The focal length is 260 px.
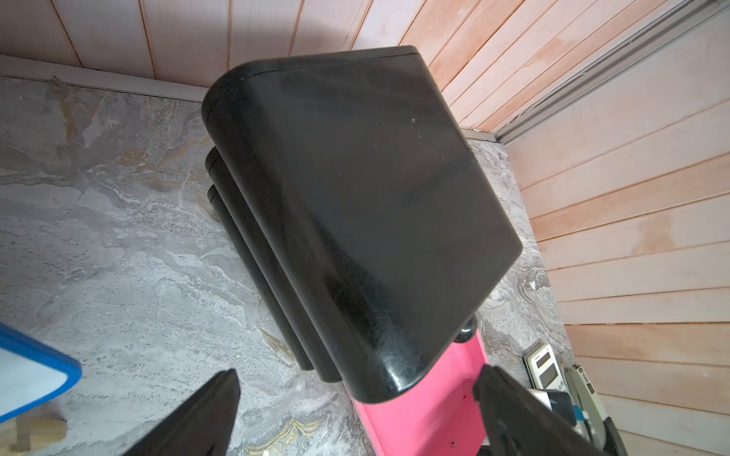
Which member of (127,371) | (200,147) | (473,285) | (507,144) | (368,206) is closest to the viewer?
(368,206)

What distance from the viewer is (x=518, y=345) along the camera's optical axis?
0.463 m

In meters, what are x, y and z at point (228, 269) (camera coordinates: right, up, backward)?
(-0.140, -0.037, -0.274)

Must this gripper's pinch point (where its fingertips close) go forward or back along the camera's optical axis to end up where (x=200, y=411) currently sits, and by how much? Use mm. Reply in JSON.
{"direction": "back", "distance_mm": 21}

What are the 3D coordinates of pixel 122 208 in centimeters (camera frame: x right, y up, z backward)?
(-22.7, 2.2, -24.5)

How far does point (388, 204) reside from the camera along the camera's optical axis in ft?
0.546

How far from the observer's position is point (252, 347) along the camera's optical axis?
0.266 meters

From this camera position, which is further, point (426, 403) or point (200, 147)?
point (426, 403)

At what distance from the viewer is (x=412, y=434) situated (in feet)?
0.958

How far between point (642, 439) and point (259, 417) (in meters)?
0.736

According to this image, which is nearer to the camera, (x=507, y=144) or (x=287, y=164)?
(x=287, y=164)

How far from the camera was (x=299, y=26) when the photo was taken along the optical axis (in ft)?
0.949

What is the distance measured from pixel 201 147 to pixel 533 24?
489mm

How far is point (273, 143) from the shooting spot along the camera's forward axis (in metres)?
0.139

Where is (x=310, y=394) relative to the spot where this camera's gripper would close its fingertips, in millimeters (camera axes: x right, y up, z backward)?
(-53, -117, -185)

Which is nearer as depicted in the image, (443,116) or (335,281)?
(335,281)

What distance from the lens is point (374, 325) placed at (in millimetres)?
139

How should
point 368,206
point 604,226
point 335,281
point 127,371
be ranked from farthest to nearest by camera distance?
point 604,226 → point 127,371 → point 368,206 → point 335,281

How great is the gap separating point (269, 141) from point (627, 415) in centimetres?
81.1

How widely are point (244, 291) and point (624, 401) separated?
758 mm

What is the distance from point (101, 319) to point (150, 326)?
35mm

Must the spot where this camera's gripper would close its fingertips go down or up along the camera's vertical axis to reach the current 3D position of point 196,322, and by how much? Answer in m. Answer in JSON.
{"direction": "down", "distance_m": 0.032}

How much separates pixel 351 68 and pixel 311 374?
0.283 meters

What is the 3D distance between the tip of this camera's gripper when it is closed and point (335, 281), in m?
0.052

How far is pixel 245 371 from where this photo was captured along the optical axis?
0.845 feet

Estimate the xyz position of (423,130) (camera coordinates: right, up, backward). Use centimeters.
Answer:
(5.3, 7.7, -20.7)

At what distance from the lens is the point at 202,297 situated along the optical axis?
0.843 feet
